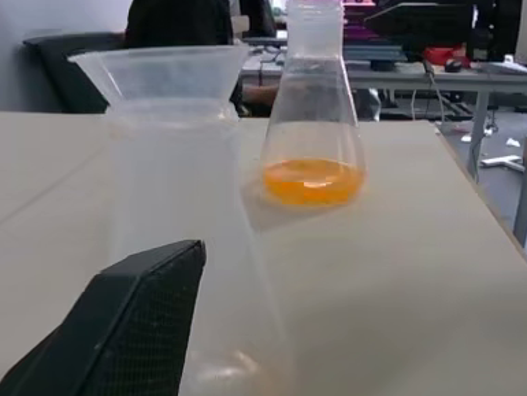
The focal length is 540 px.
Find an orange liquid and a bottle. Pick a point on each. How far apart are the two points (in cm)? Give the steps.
Orange liquid: at (297, 181), depth ≈ 43.1 cm
Bottle: at (312, 151), depth ≈ 41.2 cm
Gap in the image plane ≈ 2.5 cm
Depth gap = 43.1 - 41.2 = 1.9 cm
Straight-line distance = √(gap in the image plane² + depth gap²) = √(2.5² + 1.9²) = 3.1 cm
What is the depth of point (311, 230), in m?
0.41
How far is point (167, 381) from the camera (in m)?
0.08
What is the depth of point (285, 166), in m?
0.42
